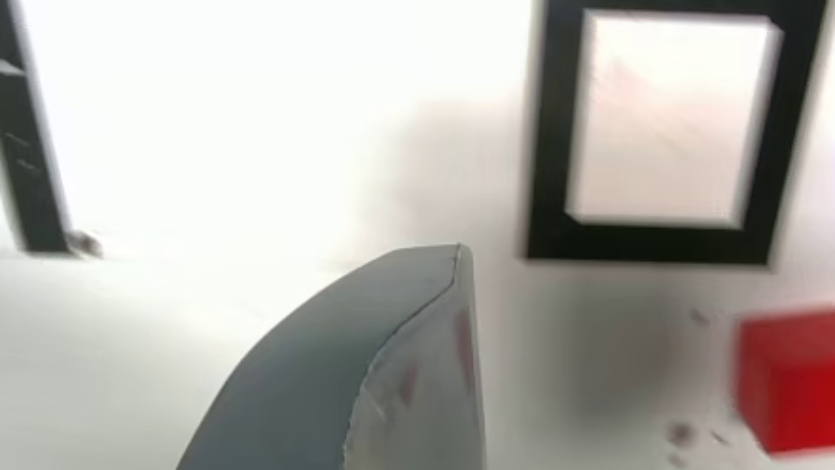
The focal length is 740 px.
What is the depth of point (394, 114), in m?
0.256
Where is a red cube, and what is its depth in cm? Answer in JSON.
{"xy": [809, 381], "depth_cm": 25.7}
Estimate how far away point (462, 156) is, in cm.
26.2
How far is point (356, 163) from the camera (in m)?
0.263
